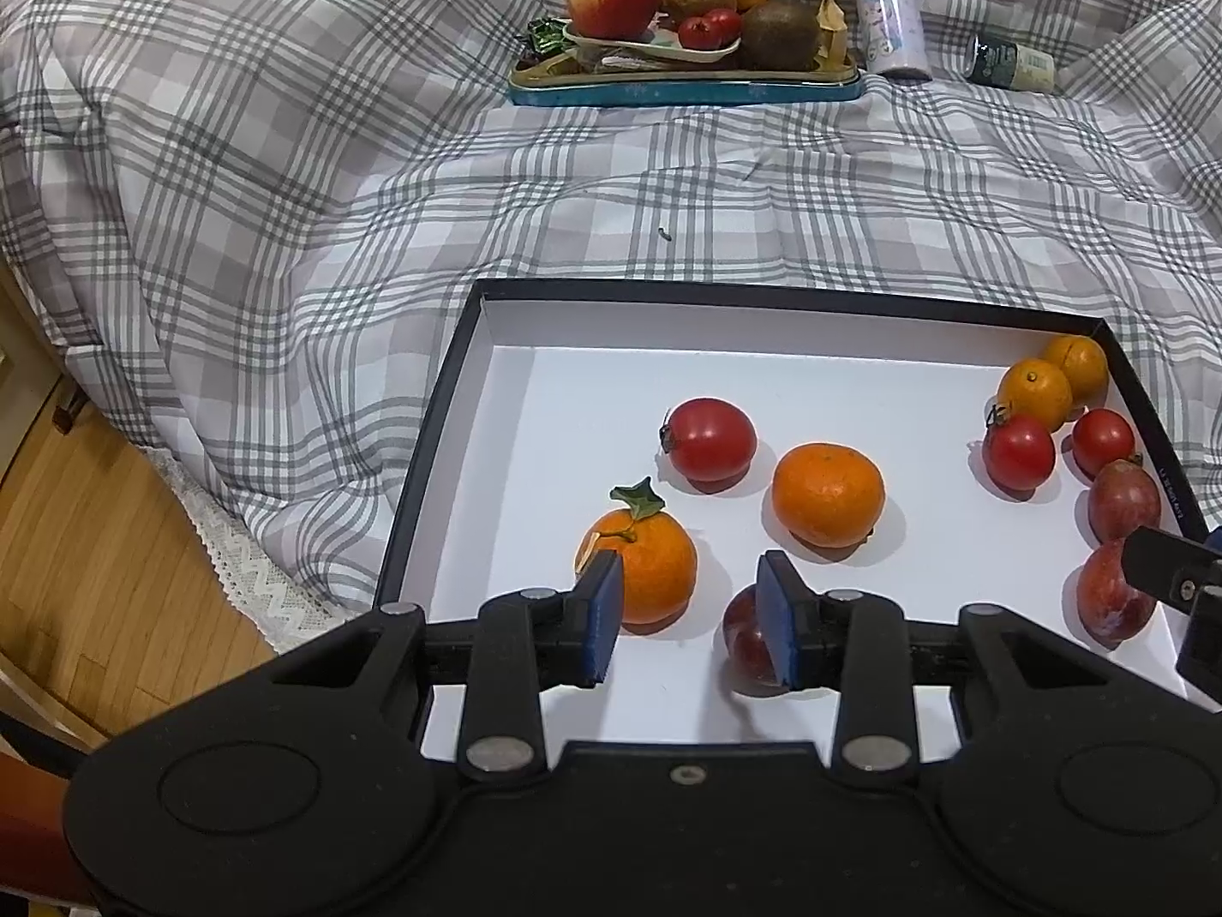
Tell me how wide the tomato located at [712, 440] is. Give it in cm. Approximately 3.9 centimetres.
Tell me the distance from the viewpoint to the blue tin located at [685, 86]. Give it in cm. Roughly 46.5 centimetres from the viewpoint.
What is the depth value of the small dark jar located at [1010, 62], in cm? I'd say 52.9 centimetres.
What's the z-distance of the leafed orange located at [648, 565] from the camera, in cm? Somewhere near 20.2 centimetres.
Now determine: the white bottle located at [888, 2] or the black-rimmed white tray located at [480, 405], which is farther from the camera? The white bottle sits farther back.
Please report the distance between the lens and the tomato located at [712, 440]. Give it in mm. I'd estimate 247 millimetres.
